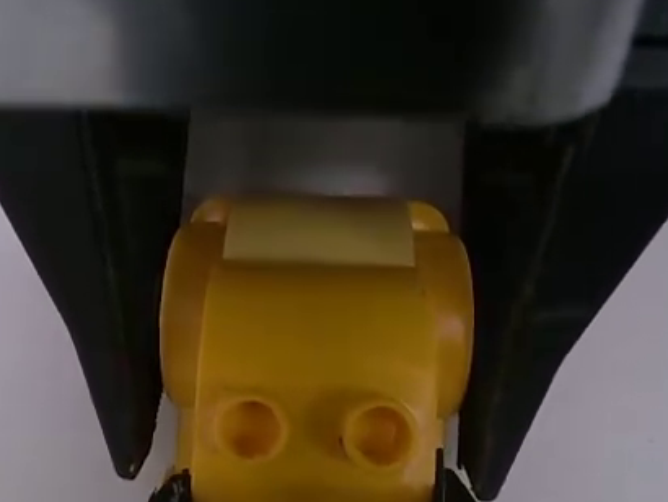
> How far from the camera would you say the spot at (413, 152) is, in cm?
approximately 14.7 centimetres
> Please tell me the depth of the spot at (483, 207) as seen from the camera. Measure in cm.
approximately 11.9 centimetres
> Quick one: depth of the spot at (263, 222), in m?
approximately 0.101 metres
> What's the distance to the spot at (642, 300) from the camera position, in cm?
approximately 14.5 centimetres
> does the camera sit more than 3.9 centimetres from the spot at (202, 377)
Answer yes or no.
yes
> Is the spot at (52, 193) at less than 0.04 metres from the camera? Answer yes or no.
no
